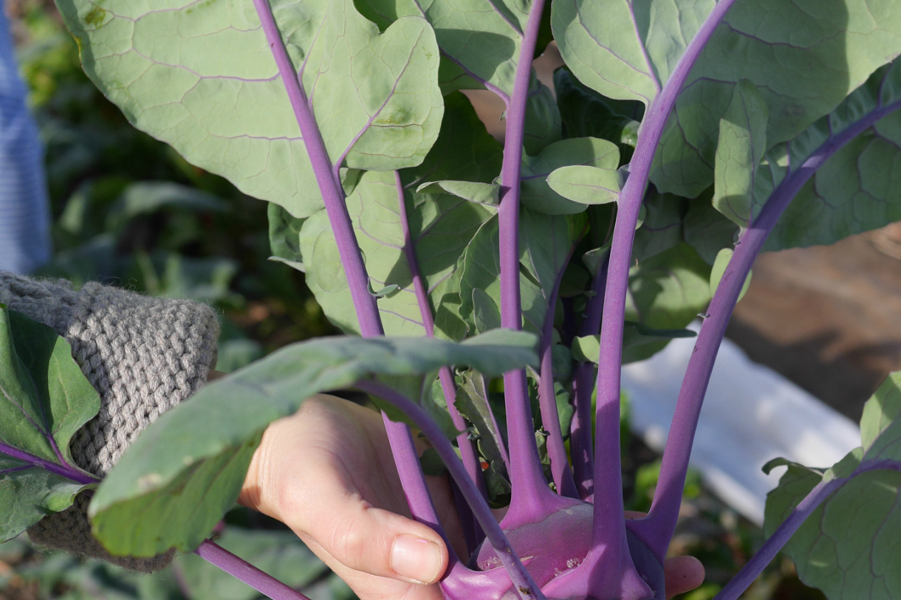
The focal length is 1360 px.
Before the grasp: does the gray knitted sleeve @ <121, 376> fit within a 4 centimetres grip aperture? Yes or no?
No
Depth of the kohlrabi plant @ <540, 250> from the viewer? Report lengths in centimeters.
Roughly 49.2 centimetres
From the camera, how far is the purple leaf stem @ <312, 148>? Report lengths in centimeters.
Roughly 46.8 centimetres
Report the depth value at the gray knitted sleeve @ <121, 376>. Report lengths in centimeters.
Roughly 50.2 centimetres
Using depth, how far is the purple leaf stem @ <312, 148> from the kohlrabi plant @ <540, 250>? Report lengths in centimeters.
Roughly 8.9 centimetres
